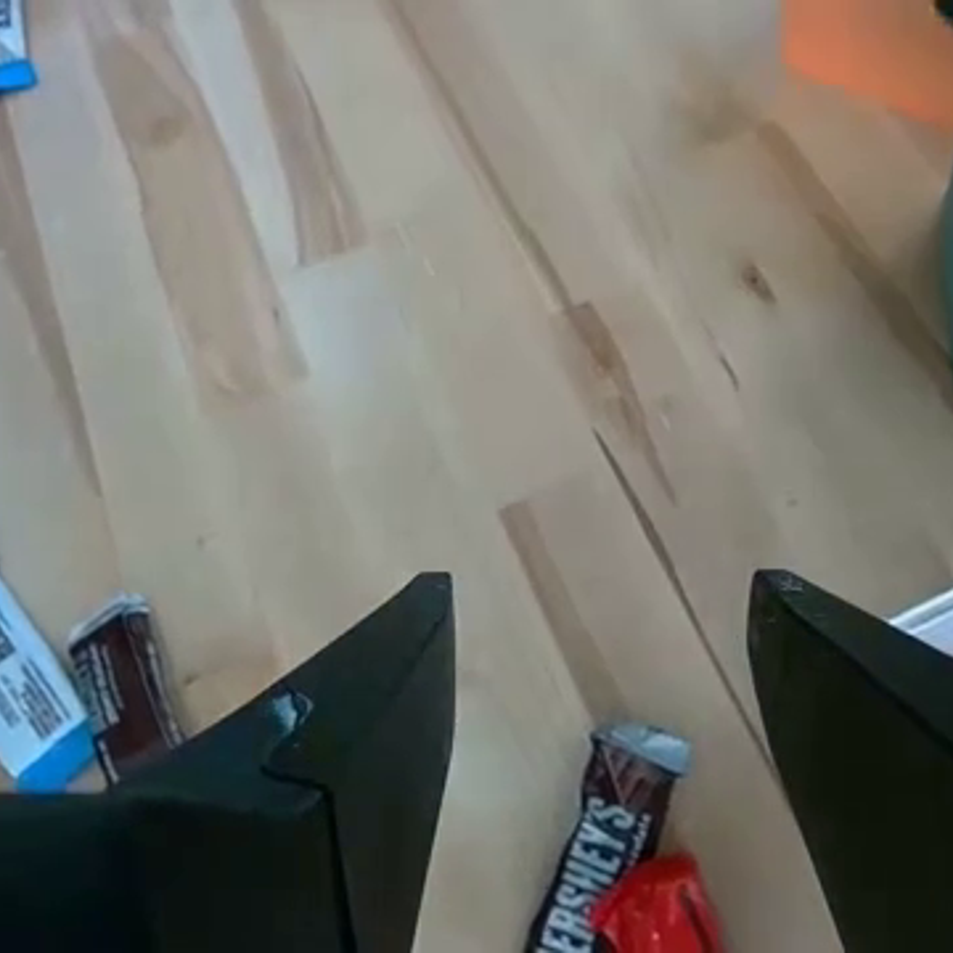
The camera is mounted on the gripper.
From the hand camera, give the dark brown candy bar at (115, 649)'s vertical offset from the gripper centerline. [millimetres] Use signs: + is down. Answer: 99
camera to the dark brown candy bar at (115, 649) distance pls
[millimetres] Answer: 282
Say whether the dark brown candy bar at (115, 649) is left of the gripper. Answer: Yes.
